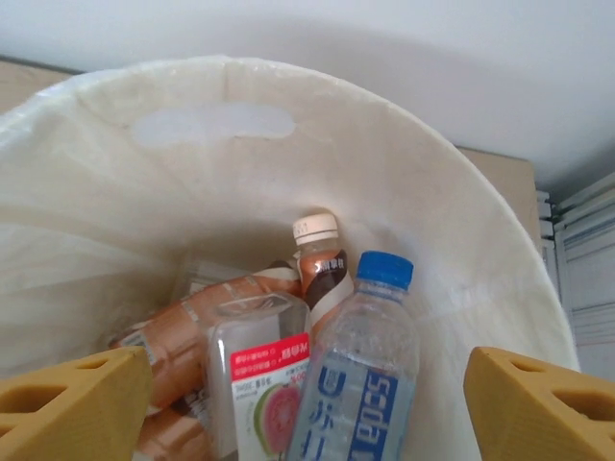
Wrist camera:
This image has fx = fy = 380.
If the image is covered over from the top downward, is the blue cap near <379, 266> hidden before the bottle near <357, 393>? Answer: Yes
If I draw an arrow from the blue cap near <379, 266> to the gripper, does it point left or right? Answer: Left
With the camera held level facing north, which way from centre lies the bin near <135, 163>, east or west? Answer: West
